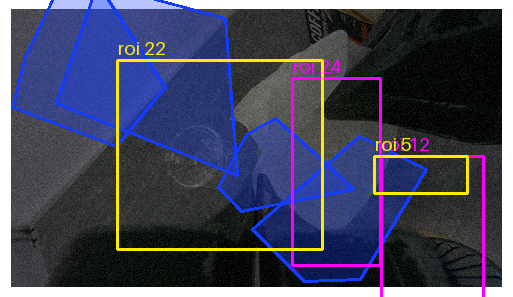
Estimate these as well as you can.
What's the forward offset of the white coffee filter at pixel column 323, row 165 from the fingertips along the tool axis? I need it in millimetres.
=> 12
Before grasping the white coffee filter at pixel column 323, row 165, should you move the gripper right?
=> Yes.
